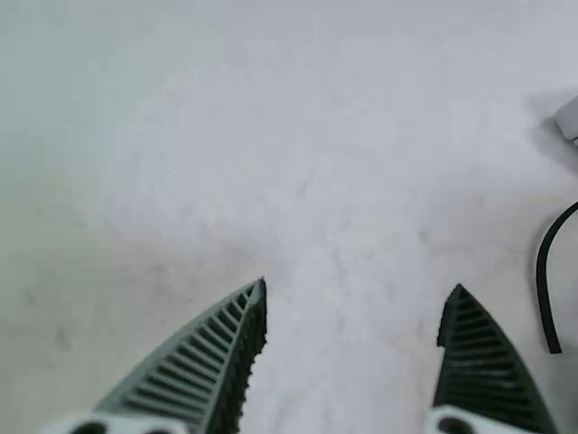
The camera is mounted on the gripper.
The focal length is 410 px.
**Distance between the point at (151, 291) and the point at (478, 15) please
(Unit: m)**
0.274 meters

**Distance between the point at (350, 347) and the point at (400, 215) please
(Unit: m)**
0.075 meters

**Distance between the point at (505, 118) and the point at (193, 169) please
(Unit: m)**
0.189 meters

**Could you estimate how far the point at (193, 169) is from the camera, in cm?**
22.8 centimeters

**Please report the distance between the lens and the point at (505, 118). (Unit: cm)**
24.9 centimeters

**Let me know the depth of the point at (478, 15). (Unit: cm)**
28.0 centimeters

